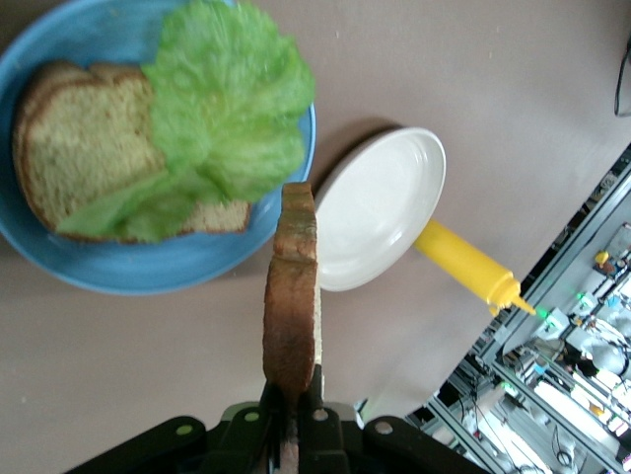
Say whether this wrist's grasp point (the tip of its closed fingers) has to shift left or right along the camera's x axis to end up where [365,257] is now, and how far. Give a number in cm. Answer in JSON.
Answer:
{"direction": "right", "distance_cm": 6.9}

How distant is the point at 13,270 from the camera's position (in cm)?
23.5

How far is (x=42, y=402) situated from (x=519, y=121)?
643mm

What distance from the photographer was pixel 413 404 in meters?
1.293

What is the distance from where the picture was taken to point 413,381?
1.095 m

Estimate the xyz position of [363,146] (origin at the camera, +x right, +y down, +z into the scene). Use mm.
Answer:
(41, -87, 351)

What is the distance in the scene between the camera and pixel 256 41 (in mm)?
220

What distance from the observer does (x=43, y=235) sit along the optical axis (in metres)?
0.221

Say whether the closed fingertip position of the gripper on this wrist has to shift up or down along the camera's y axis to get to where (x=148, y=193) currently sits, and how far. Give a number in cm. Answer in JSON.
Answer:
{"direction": "up", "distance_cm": 9.2}

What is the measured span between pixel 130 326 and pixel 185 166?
16.3cm

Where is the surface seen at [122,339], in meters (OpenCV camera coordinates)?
(-0.165, 0.082, 0.320)

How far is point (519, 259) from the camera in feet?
3.351

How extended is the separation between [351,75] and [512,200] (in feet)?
1.744

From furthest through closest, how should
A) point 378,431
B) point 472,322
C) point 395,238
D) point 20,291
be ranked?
1. point 472,322
2. point 395,238
3. point 20,291
4. point 378,431

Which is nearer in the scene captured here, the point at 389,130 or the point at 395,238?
the point at 389,130

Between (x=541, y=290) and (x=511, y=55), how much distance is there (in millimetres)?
1712

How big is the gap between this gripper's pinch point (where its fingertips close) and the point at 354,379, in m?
0.633

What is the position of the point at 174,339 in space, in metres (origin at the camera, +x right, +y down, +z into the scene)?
(-0.137, 0.092, 0.360)

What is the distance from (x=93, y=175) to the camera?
21.2 centimetres

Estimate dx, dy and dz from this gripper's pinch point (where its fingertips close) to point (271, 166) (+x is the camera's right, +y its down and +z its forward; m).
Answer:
(-0.021, -0.112, 0.089)

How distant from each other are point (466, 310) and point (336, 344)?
1.754ft

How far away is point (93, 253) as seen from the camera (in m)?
0.247

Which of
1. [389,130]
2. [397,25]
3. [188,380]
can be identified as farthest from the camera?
[188,380]

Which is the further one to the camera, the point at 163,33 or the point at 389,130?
the point at 389,130

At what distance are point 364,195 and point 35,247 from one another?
0.956ft

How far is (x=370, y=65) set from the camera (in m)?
0.318

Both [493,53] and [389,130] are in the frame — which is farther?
[493,53]
